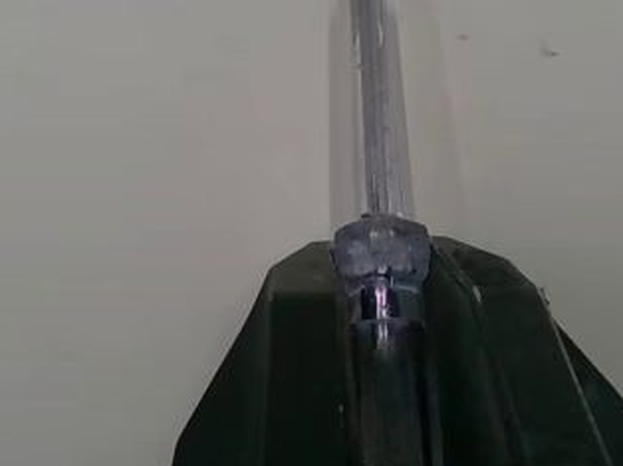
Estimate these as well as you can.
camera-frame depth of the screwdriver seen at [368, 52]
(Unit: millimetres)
110 mm
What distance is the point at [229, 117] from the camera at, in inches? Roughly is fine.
4 in
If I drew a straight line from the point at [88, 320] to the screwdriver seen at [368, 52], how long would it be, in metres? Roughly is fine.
0.05 m
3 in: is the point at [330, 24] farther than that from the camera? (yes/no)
yes
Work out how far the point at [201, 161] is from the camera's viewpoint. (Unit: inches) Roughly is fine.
4 in
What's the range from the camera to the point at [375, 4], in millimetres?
112 mm
